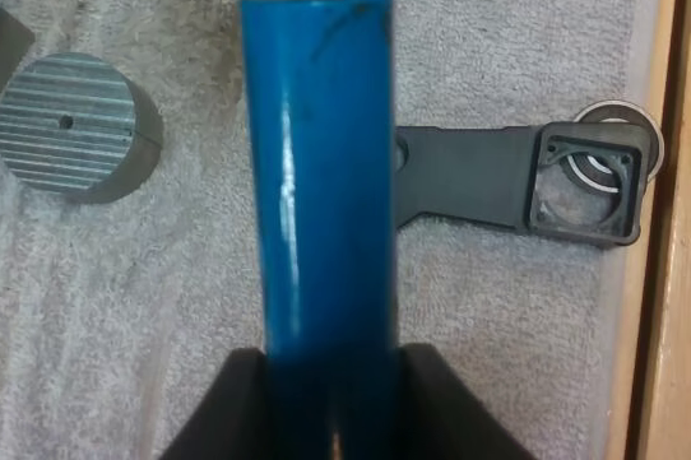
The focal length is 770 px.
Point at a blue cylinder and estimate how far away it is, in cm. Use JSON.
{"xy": [318, 57], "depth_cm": 7.4}
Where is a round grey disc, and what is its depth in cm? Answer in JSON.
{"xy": [80, 131], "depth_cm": 26.1}
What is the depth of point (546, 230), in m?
0.250
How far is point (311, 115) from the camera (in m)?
0.076
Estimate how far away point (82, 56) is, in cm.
26.5
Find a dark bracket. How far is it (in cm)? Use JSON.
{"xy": [465, 173], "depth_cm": 25.8}
